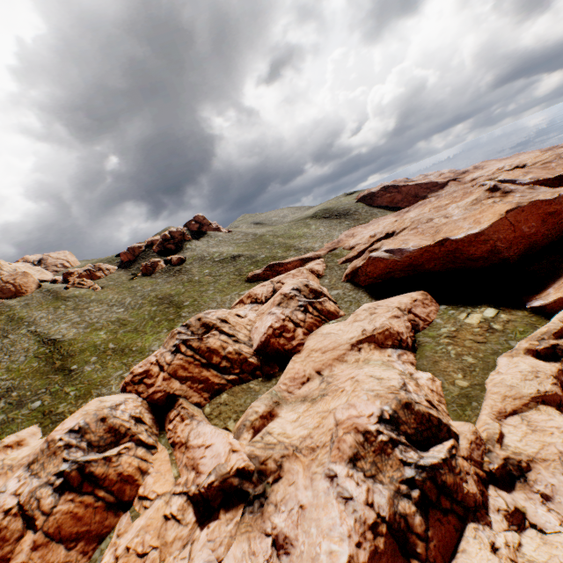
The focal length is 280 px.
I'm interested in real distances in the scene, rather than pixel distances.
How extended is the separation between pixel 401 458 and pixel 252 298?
3603 cm

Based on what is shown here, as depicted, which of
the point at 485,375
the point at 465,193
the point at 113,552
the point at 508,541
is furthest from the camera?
the point at 465,193

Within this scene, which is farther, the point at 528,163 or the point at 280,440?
the point at 528,163

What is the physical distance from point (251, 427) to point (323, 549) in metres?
12.2

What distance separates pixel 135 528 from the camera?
73.4 ft

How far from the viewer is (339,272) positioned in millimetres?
56594

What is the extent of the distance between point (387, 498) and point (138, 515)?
2101cm

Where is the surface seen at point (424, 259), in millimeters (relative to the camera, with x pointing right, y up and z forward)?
(23090, 3623, 45469)

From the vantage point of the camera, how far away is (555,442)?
19938mm

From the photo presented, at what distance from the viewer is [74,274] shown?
7538 centimetres

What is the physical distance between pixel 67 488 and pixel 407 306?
132ft

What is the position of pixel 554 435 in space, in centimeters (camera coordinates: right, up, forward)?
(1971, -1108, 2031)

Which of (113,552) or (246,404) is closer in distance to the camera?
(113,552)

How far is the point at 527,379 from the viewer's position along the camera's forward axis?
81.3 ft

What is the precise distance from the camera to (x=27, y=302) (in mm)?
63438

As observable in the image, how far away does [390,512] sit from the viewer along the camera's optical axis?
54.3 ft

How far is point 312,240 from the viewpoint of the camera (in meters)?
74.8

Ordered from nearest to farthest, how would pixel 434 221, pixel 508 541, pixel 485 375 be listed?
pixel 508 541 < pixel 485 375 < pixel 434 221

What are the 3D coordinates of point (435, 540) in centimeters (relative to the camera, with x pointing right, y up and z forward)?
(881, -1487, 1616)

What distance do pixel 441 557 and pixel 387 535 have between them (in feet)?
10.3

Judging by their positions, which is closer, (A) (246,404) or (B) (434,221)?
(A) (246,404)

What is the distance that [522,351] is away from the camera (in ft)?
92.2

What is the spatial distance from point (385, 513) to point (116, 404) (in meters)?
27.5
